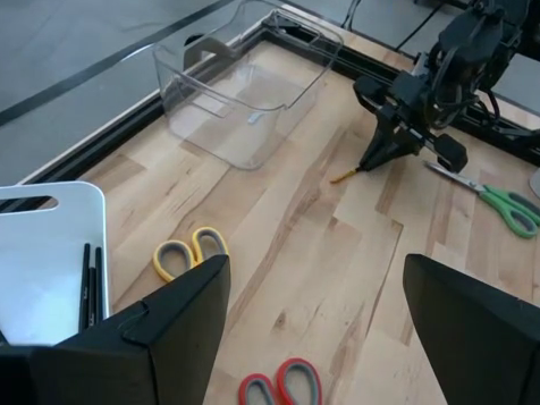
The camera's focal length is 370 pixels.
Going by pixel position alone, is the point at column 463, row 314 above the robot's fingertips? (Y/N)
N.
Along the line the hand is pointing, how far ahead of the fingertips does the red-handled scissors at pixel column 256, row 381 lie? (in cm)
Still 15.0 centimetres.
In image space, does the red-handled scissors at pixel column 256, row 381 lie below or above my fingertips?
The red-handled scissors at pixel column 256, row 381 appears below the fingertips in the camera image.
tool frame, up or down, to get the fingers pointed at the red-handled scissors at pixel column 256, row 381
Go down.
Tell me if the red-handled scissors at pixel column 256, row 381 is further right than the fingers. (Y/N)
N
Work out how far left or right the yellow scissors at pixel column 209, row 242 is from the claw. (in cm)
About 9.5 centimetres to the left.
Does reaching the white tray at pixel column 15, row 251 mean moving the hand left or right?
Should be left.
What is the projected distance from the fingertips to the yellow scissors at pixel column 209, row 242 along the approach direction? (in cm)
Something like 26.3 centimetres.
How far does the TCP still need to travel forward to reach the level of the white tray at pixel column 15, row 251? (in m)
Close to 0.211 metres.
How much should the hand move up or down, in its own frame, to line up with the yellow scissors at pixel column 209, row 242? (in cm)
Go 11.8 centimetres down.
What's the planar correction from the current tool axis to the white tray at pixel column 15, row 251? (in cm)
It's 26.8 centimetres to the left and 10.4 centimetres down.
